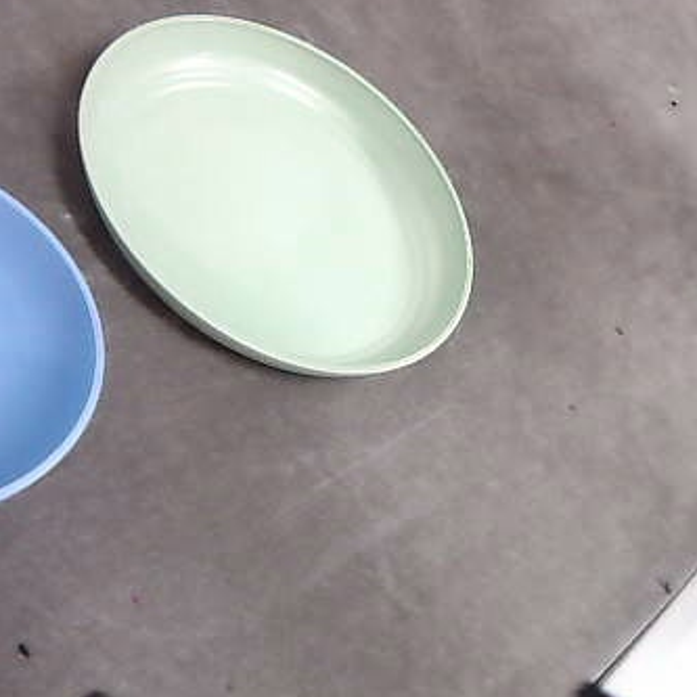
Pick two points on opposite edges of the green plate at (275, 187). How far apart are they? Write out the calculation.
Real size: about 20.0 cm
Opposite edges: (95, 64), (451, 332)
Apparent size = sqrt((451 - 95)^2 + (332 - 64)^2) = 446 px
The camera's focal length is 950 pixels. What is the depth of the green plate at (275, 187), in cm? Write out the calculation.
Distance = focal length * real size / apparent size = 950 * 20.0 / 446 = 42.6 cm
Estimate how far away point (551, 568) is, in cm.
45.8
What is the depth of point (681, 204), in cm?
66.0
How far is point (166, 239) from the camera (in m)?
0.420
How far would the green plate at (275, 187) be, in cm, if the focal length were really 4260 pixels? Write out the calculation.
Distance = focal length * real size / apparent size = 4260 * 20.0 / 446 = 191.0 cm
